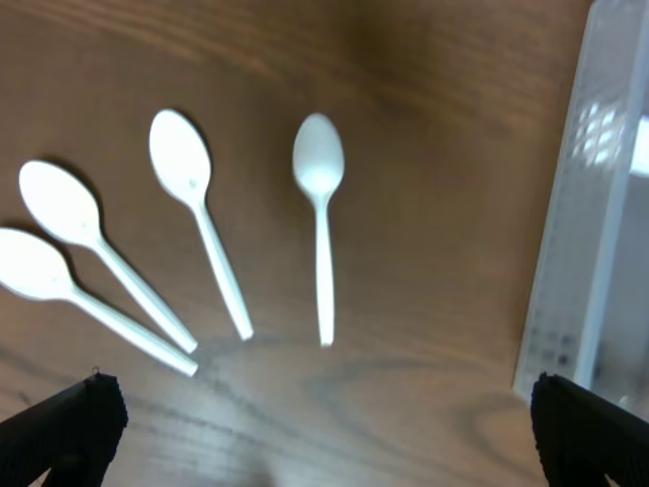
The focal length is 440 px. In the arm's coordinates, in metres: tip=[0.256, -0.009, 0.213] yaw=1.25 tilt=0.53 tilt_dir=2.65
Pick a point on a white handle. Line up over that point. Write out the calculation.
White handle: at (119, 323)
Going straight down, the gripper lands at: (289, 310)
Error right in the image ≈ -0.119 m
Error up in the image ≈ -0.010 m
Image right, in the arm's axes = (cos(yaw), sin(yaw)) = (cos(1.25), sin(1.25)) = (0.315, 0.949)
Image up, in the arm's axes = (-sin(yaw), cos(yaw)) = (-0.949, 0.315)
Move = error right × image right + error up × image up = -0.119 × (0.315, 0.949) + (-0.010) × (-0.949, 0.315) = (-0.028, -0.116) m
Target = tip + move = (0.256, -0.009) + (-0.028, -0.116) = (0.228, -0.125) m
Distance to move = √((-0.028)² + (-0.116)²) = 0.119 m
Lined up to begin with (within 0.02 m)? 0.119 ≥ 0.02, so no
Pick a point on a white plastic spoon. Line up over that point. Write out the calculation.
White plastic spoon: at (317, 153)
Going straight down, the gripper lands at: (289, 310)
Error right in the image ≈ 0.019 m
Error up in the image ≈ 0.115 m
Image right, in the arm's axes = (cos(yaw), sin(yaw)) = (cos(1.25), sin(1.25)) = (0.315, 0.949)
Image up, in the arm's axes = (-sin(yaw), cos(yaw)) = (-0.949, 0.315)
Move = error right × image right + error up × image up = 0.019 × (0.315, 0.949) + 0.115 × (-0.949, 0.315) = (-0.103, 0.054) m
Target = tip + move = (0.256, -0.009) + (-0.103, 0.054) = (0.153, 0.045) m
Distance to move = √((-0.103)² + 0.054²) = 0.116 m
Lined up to begin with (within 0.02 m)? 0.116 ≥ 0.02, so no
